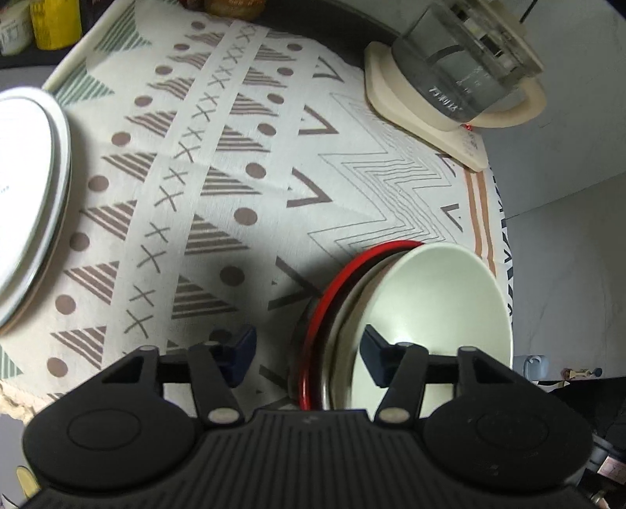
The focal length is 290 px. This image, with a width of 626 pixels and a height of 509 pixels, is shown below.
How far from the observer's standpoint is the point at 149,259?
17.9 cm

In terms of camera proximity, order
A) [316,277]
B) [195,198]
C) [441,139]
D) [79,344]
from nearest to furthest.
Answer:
[79,344], [195,198], [316,277], [441,139]

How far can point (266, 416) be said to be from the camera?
2.35 inches

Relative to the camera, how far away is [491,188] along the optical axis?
37.8 cm

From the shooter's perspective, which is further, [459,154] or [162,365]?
[459,154]

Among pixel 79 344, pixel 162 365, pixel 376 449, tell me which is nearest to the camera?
pixel 376 449

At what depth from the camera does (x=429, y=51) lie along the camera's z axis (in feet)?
0.756

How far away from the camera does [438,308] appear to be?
0.192m

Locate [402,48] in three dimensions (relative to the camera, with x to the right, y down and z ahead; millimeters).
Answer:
(109, -245, 259)

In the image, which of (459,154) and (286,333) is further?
(459,154)

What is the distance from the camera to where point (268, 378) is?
0.199 meters

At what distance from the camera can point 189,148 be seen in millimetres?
206

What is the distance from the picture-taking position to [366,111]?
0.299 metres

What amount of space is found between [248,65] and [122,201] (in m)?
0.190

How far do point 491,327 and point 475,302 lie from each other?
0.023m

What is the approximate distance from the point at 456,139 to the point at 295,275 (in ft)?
0.957

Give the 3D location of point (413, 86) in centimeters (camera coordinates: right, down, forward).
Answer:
(11.8, -19.7, 27.1)

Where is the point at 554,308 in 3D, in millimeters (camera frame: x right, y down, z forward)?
(755, 147, 647)

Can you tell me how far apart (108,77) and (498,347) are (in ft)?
1.305

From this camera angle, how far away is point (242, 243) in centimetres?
21.0

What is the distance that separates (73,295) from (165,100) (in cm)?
17.6

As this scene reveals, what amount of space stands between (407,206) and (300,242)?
132 millimetres

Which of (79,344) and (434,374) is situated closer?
(434,374)
